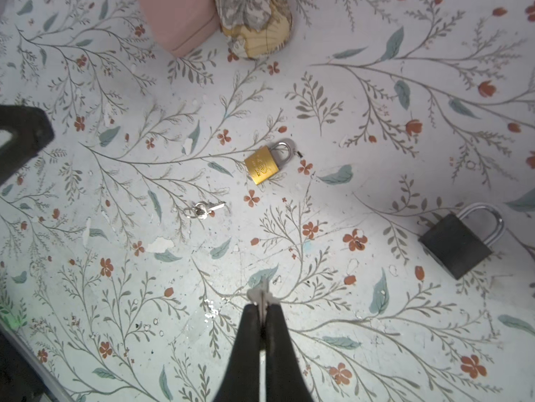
the black padlock at 456,248 to the brass padlock at 262,167 straight line = 14.9 centimetres
the black padlock at 456,248 overall length = 5.3 centimetres
